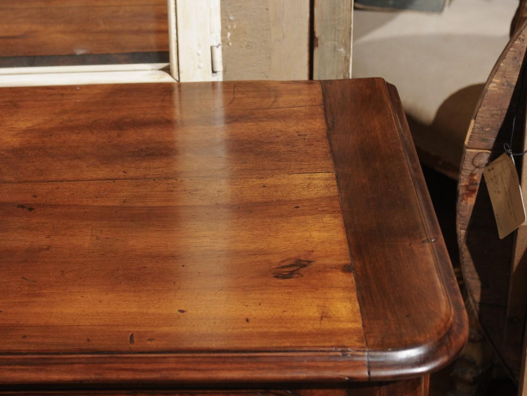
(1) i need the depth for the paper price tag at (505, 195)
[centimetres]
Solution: 103.5cm
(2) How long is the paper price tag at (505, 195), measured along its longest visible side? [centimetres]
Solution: 8.0cm
